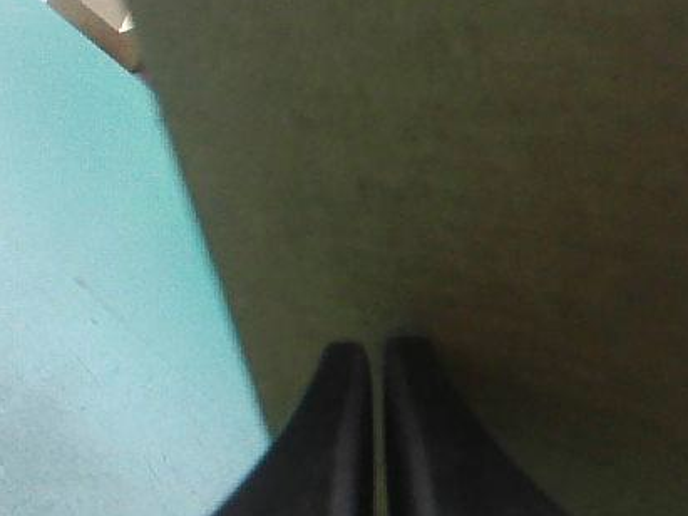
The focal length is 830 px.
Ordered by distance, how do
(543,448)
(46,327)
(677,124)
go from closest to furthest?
1. (677,124)
2. (543,448)
3. (46,327)

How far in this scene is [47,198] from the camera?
66.2 cm

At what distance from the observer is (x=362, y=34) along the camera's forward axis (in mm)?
102

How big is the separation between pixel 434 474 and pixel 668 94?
44 mm

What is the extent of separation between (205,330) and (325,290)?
0.53m

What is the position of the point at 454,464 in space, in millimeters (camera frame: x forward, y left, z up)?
(84, -11, -20)

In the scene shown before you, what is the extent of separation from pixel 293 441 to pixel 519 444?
0.04 m

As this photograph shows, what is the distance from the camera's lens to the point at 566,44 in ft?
0.28

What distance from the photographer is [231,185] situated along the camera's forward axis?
13.3cm

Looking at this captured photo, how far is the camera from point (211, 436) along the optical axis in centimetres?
55.8

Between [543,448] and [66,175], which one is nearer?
[543,448]

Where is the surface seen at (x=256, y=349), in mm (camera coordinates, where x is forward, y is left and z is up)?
(148, 15, -16)

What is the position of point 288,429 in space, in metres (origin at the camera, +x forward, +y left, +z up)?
(0.093, 0.006, -0.019)

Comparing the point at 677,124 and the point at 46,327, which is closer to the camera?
the point at 677,124

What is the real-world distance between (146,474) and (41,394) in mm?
78

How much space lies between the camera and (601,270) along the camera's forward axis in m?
0.10

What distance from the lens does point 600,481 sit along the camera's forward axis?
11.0 centimetres

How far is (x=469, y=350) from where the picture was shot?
0.11 meters

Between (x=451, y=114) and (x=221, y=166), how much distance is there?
47 millimetres

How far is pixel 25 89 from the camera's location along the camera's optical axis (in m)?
0.78

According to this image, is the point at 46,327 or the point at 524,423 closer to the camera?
the point at 524,423

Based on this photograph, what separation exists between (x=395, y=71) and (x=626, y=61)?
0.097 ft

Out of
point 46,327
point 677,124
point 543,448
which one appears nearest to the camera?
point 677,124
